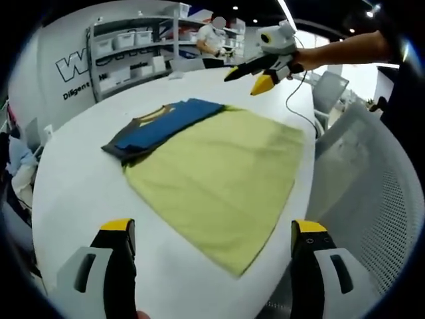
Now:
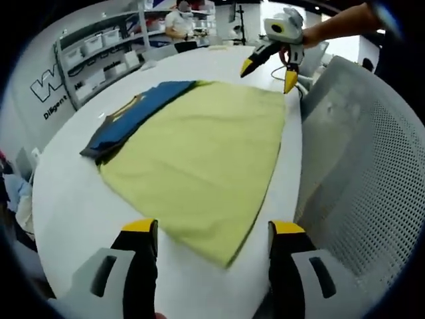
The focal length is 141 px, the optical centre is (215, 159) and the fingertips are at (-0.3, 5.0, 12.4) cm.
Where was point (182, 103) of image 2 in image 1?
[210, 124]
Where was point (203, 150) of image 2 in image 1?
[228, 175]
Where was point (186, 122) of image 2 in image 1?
[213, 145]
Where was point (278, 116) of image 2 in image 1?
[295, 153]
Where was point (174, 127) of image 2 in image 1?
[202, 147]
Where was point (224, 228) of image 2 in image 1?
[240, 245]
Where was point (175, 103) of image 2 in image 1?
[204, 123]
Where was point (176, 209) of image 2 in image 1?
[200, 223]
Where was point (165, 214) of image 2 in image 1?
[189, 226]
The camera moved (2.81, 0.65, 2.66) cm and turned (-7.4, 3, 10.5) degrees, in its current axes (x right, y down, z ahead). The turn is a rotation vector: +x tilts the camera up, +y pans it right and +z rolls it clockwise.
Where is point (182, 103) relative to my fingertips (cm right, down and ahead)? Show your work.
Same point in image 1: (210, 124)
Lens distortion: too large to triangulate
Depth ~ 29.4 cm
Right of the camera ~ -7.4 cm
Down from the camera ~ -12.5 cm
Offset = (right, down, depth) - fingertips = (-7.4, -12.5, 29.4) - (-0.3, 5.0, 12.4) = (-7.1, -17.5, 17.0) cm
Would the fingertips close on that exact spot? no
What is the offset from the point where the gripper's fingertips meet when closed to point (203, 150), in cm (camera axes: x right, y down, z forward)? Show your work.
Same point in image 1: (228, 175)
Lens distortion: small
Corrected for the turn = (228, 175) rotated by (7.4, -3, -10.5) degrees = (222, 155)
Disparity in x = 222 - 203 = 19 px
Pixels from centre = 222 - 215 = 7 px
Depth = (focal length * move right - pixels from centre * move ahead) / disparity = (141 * 2.81 - 7 * 2.66) / 19 = (396.21 - 18.62) / 19 = 377.59 / 19 = 19.9 cm
Right of the camera = (x - centre x) * depth / focal length = (203 - 215) * 19.9 / 141 = -1.7 cm
Down from the camera = (y - centre y) * depth / focal length = (150 - 159) * 19.9 / 141 = -1.3 cm
Offset = (right, down, depth) - fingertips = (-1.7, -1.3, 19.9) - (-0.3, 5.0, 12.4) = (-1.4, -6.3, 7.5) cm
Would the fingertips close on that exact spot? no
